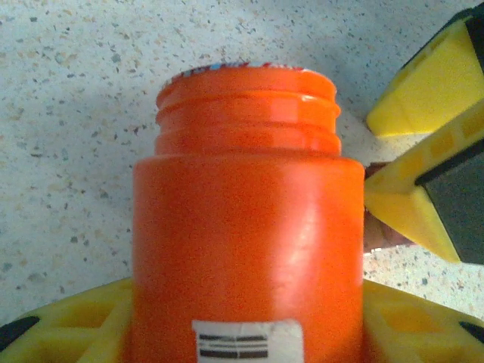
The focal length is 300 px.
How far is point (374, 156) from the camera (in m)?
0.171
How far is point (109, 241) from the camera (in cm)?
11.4
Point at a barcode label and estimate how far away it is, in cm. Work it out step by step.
Pixel: (274, 342)
Opposite edges: (197, 341), (302, 341)
Size in the image = 302 - 197 = 105 px
Real size ≈ 1.9 cm
Depth = focal length · real size / size in the image = 300 · 1.9 / 105 = 5.4 cm
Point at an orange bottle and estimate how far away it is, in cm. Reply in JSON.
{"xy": [247, 242], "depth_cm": 5.0}
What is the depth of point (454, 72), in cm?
14.5
